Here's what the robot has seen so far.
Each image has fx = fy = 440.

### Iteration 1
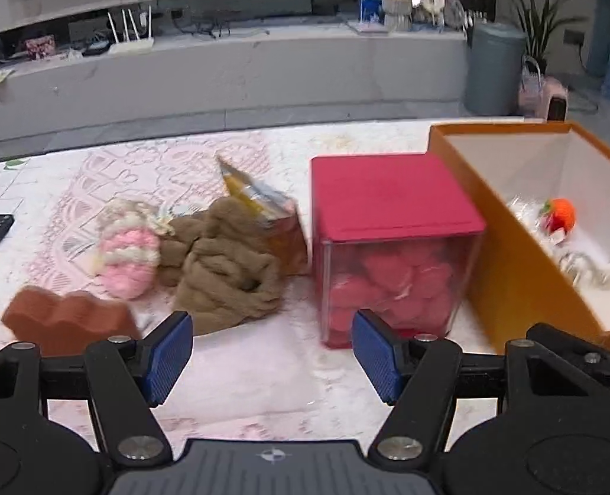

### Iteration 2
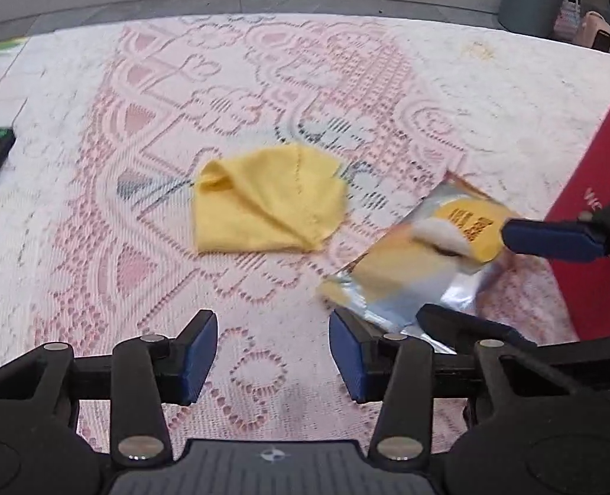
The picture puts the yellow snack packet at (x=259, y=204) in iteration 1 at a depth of 14 inches.
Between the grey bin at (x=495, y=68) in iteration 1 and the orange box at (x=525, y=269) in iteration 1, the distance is 64 inches.
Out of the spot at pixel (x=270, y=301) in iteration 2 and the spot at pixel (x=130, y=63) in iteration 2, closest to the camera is the spot at pixel (x=270, y=301) in iteration 2.
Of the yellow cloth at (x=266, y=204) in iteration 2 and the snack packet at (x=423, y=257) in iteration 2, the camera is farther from the yellow cloth.
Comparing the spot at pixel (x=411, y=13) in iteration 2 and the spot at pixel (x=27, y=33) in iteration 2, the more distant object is the spot at pixel (x=411, y=13) in iteration 2.
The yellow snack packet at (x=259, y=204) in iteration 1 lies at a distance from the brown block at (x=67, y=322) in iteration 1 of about 7 inches.
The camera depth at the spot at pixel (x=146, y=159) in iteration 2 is 11 inches.
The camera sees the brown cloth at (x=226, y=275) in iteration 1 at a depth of 15 inches.
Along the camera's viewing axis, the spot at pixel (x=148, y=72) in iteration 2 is 14 inches out.
